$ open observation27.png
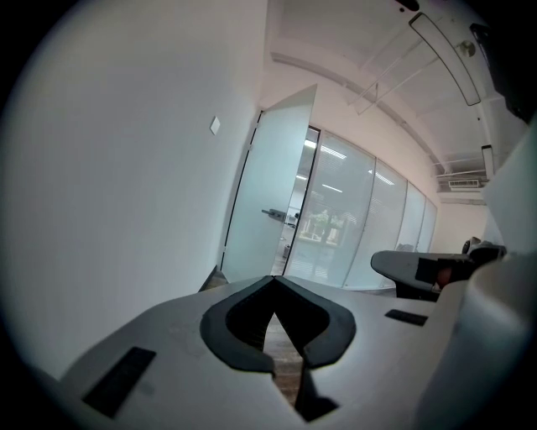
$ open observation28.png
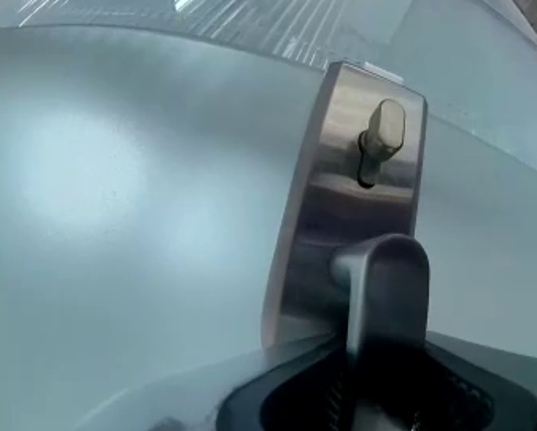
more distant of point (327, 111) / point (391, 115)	point (327, 111)
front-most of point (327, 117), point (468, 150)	point (327, 117)
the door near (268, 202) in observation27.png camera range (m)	1.10
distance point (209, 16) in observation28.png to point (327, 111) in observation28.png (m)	0.33
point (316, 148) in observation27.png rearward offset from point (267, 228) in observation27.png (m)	0.55
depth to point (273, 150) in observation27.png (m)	1.16
